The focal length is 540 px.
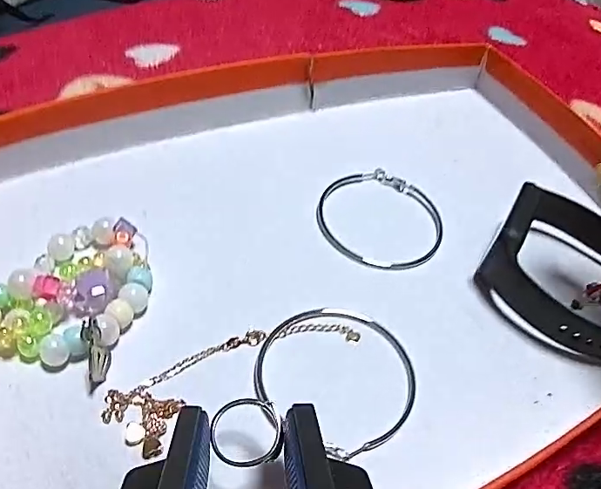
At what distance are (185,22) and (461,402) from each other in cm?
28.9

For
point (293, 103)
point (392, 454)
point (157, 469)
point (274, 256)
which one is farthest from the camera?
point (293, 103)

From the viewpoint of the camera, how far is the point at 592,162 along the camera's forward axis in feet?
0.774

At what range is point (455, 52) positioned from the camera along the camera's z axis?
10.65 inches

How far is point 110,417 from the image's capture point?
5.46 inches

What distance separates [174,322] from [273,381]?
1.45 inches

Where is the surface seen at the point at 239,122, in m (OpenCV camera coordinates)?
(-0.027, -0.056, 0.239)

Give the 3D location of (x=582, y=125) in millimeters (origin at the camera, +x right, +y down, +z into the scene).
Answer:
(141, -61, 237)

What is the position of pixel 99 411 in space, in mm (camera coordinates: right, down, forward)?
(-57, 47, 139)

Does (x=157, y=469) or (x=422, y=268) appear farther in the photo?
(x=422, y=268)

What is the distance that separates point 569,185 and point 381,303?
0.136 m

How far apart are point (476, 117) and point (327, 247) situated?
136 millimetres

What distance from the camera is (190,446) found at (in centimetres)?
9.8

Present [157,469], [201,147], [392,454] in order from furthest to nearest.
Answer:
[201,147]
[392,454]
[157,469]

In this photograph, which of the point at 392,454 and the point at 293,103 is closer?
the point at 392,454

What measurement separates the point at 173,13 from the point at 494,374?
305mm

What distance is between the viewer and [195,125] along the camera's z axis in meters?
0.230

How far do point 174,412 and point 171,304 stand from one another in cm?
3.9

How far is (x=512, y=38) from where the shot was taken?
1.194 ft

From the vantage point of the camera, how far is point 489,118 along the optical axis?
274 mm

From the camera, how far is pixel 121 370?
5.89 inches

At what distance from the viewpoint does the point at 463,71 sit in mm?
283

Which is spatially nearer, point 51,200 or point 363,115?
point 51,200
